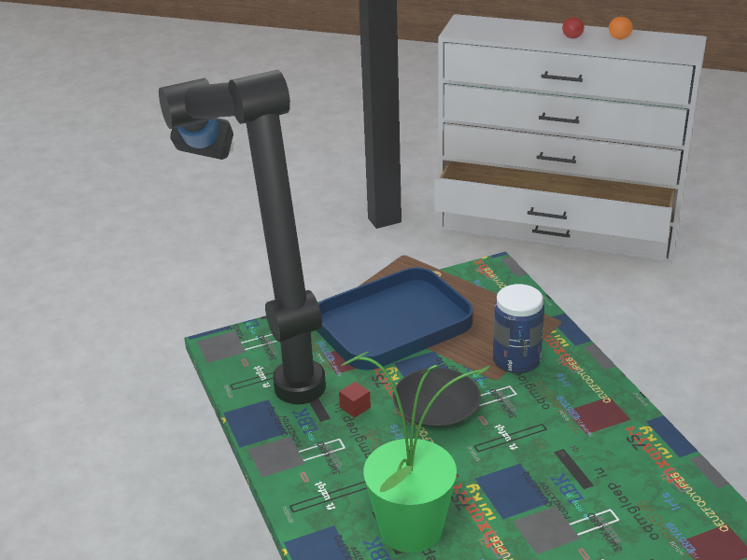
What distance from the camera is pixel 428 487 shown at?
1519mm

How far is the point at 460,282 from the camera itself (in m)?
2.121

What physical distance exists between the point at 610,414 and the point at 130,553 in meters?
1.325

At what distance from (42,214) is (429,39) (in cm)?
201.4

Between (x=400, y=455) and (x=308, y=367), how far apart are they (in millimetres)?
313

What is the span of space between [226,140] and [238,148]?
7.900 feet

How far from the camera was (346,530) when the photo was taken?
5.298 feet

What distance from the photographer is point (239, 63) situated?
4929 mm

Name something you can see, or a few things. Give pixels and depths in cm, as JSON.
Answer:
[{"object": "jar", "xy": [518, 329], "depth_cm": 183.1}, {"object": "cube", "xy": [355, 399], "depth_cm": 179.7}]

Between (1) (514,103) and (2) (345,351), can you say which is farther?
(1) (514,103)

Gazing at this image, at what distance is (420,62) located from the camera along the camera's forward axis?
487.3 centimetres

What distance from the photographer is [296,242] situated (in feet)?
5.663

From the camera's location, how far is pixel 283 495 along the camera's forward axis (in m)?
1.677

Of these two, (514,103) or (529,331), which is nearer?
(529,331)

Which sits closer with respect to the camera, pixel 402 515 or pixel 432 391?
pixel 402 515

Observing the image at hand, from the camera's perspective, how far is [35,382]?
3.144 meters

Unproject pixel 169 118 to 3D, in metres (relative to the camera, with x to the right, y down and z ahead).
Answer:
(-0.316, -0.251, 1.719)

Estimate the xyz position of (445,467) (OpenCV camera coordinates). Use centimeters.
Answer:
(10.1, 26.2, 155.0)
